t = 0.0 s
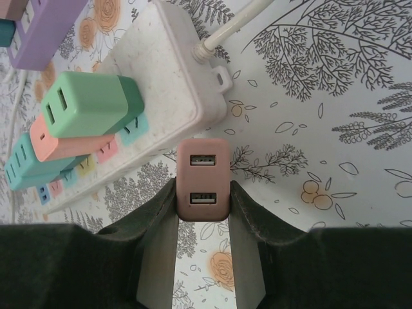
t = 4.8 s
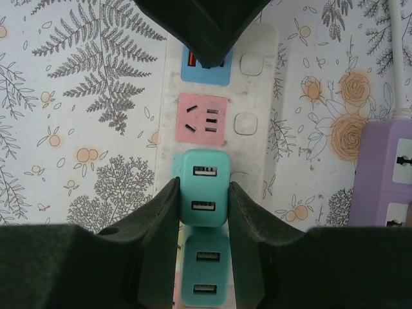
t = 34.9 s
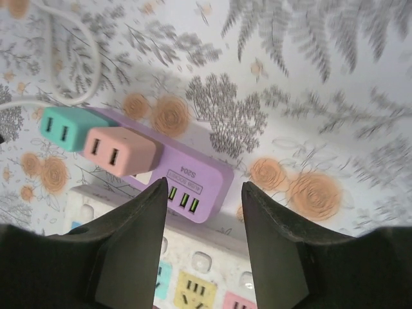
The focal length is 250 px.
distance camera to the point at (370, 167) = 18.9 centimetres.
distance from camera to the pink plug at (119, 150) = 17.6 centimetres.
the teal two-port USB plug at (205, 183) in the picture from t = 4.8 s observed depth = 13.0 centimetres.
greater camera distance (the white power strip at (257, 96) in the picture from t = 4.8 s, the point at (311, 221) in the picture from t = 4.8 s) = The point at (311, 221) in the picture from t = 4.8 s.
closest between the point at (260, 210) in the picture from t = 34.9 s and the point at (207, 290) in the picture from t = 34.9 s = The point at (260, 210) in the picture from t = 34.9 s.
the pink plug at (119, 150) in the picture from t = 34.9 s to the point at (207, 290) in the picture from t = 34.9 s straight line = 13.4 centimetres.
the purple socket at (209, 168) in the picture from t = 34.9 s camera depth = 20.2 centimetres.
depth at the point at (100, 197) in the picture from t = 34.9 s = 24.8 centimetres.
